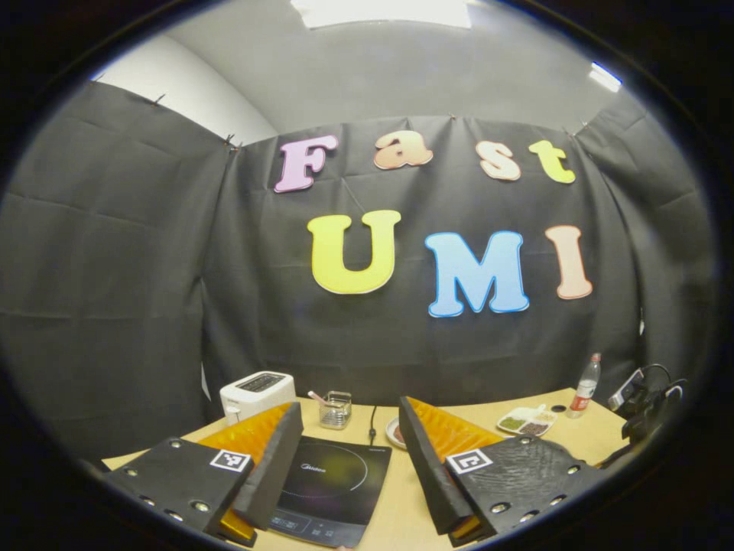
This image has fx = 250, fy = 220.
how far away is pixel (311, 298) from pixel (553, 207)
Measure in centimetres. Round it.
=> Approx. 109 cm.
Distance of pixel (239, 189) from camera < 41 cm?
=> No.
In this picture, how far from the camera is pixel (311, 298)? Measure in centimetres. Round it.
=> Approx. 87 cm.
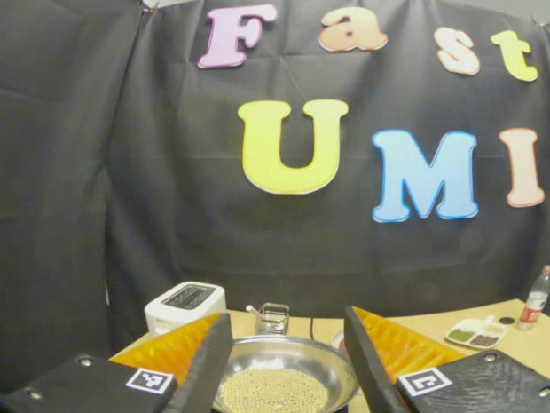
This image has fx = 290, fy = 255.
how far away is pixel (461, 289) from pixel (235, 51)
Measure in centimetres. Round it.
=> Approx. 128 cm.
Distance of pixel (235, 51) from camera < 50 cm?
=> No.
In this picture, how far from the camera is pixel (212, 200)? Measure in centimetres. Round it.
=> Approx. 90 cm.
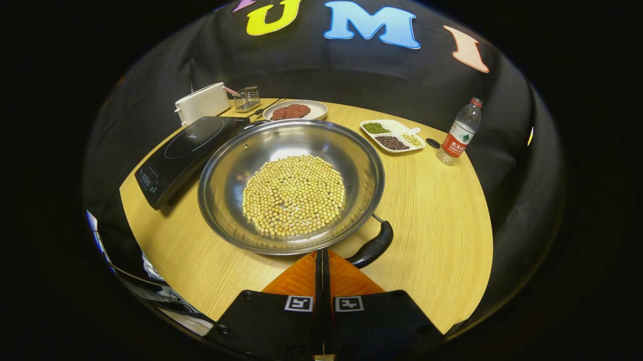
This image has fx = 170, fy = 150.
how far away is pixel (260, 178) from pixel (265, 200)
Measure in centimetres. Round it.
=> Approx. 5 cm.
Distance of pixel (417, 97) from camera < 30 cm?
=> No.
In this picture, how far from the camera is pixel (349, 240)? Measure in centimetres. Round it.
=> Approx. 21 cm.
